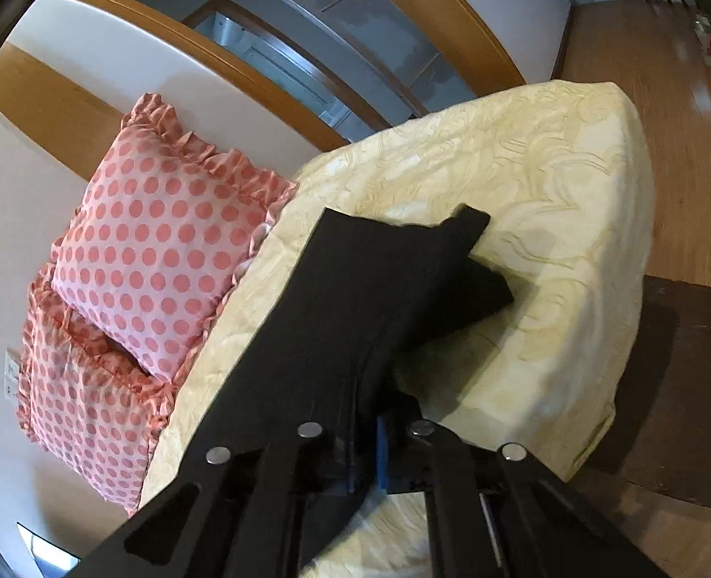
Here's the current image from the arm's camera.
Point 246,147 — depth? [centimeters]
58cm

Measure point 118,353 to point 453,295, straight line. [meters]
0.70m

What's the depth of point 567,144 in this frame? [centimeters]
11cm

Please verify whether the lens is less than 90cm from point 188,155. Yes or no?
yes

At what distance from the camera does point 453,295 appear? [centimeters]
11cm

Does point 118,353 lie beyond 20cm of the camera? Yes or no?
yes

